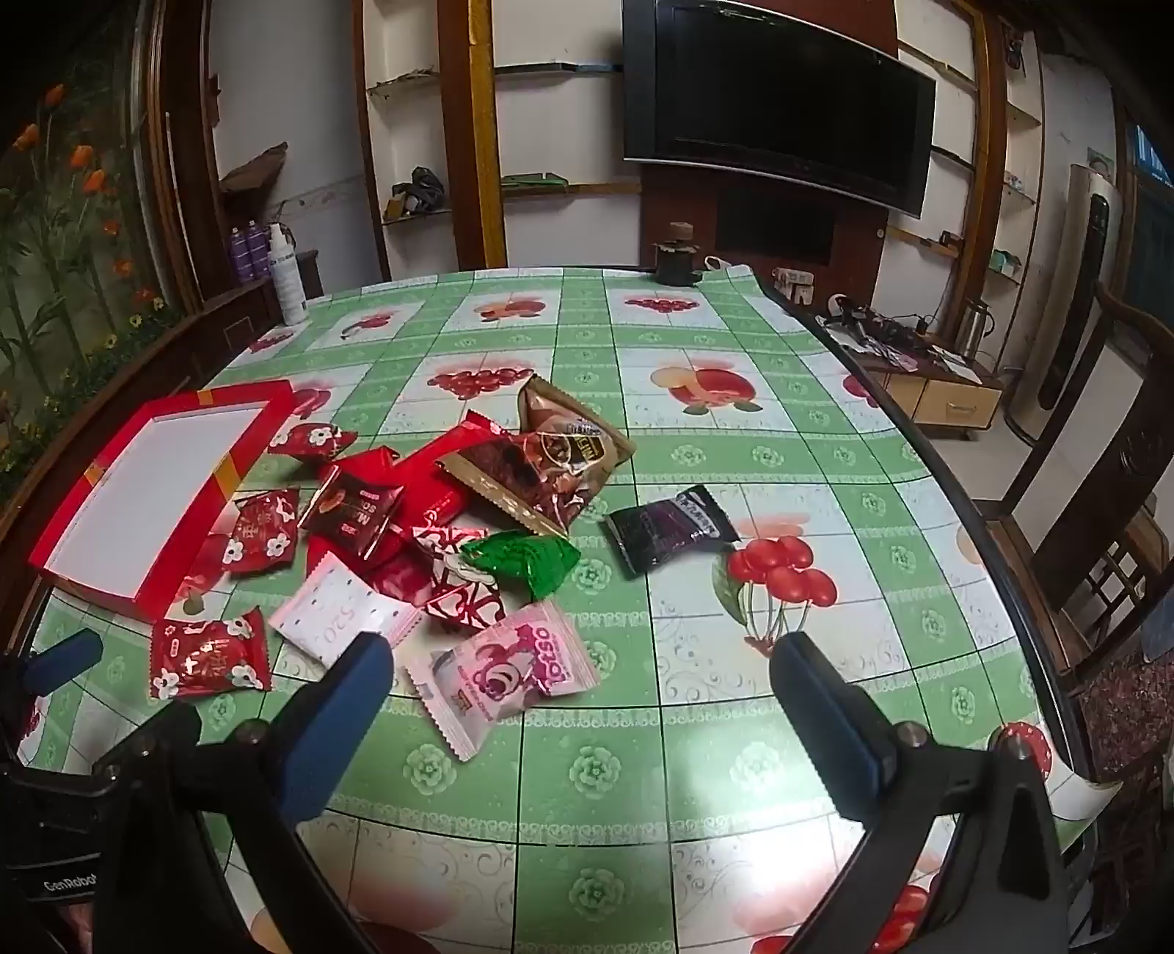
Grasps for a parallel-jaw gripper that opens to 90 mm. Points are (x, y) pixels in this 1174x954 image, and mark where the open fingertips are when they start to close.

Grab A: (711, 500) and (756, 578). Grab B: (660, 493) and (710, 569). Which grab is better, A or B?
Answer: B

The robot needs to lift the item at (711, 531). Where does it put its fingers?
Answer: [[651, 497], [695, 573]]

